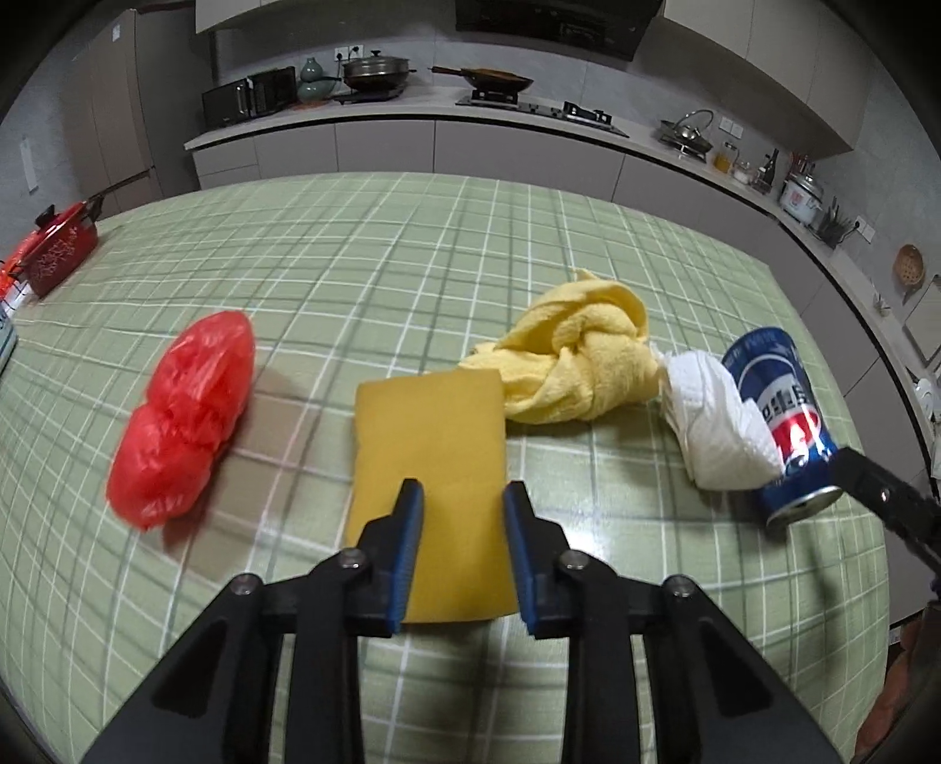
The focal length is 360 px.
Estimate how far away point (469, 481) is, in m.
0.135
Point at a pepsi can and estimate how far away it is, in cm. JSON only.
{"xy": [763, 362], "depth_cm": 15.6}
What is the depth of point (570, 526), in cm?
16.1
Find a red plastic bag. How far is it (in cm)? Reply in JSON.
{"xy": [200, 383], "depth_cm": 13.1}
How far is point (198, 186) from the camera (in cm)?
140.9
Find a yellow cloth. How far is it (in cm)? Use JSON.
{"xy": [576, 357], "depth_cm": 17.0}
